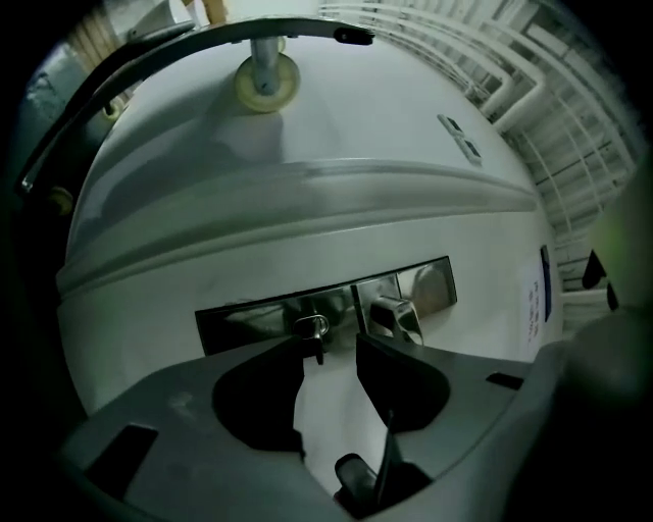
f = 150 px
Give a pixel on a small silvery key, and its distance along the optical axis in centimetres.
(311, 329), 13.8 centimetres
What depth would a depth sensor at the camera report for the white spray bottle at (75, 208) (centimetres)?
This photo doesn't show any white spray bottle.
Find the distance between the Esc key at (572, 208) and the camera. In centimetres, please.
I can't find the Esc key in this picture.
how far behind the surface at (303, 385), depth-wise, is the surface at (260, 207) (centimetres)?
3.3 centimetres.
